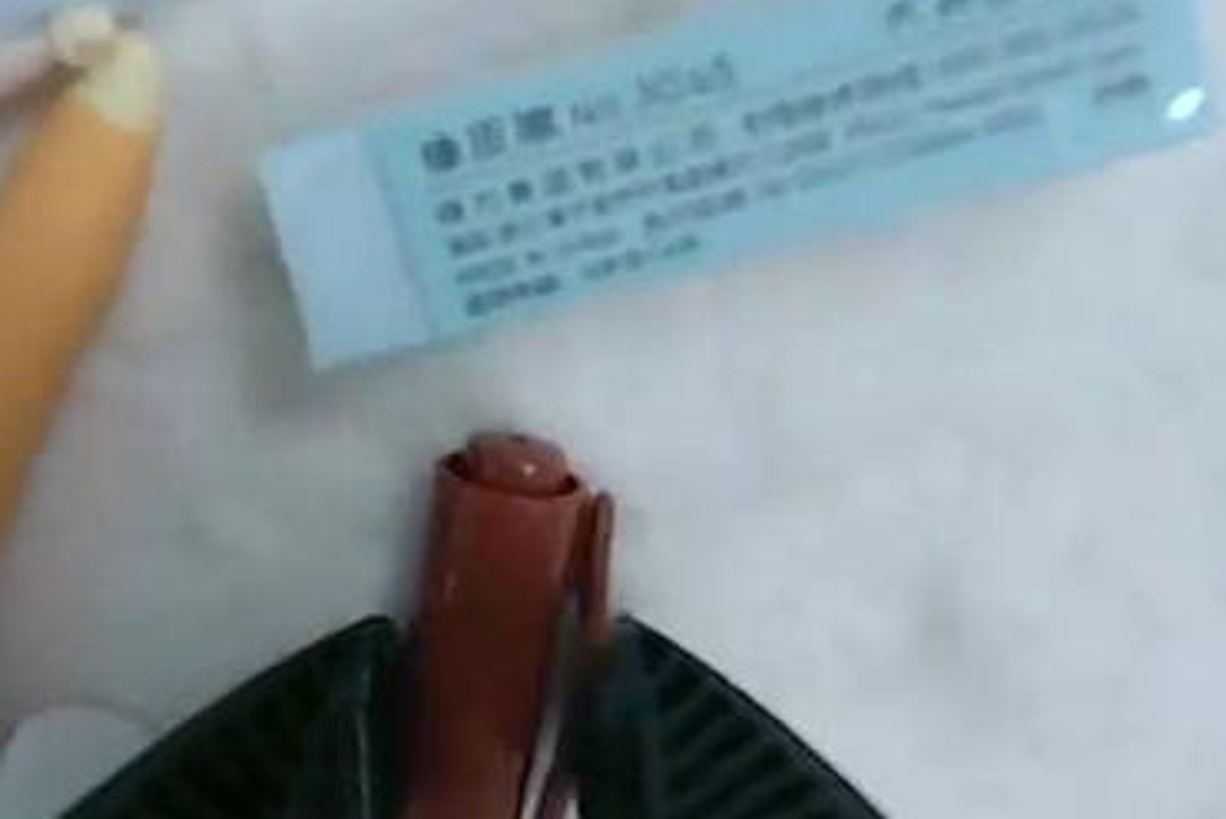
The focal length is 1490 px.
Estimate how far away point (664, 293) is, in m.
0.132
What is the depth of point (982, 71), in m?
0.117
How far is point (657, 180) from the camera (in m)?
0.121
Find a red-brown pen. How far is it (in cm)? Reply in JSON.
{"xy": [515, 555], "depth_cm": 13.1}
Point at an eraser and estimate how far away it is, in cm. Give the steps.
Location: (1022, 54)
Opposite edges: (287, 264), (1194, 0)
Size in the image = sqrt((1194 - 287)^2 + (264 - 0)^2) = 945 px
Physical size ≈ 7.4 cm
Depth = focal length * physical size / size in the image = 1490 * 7.4 / 945 = 11.7 cm
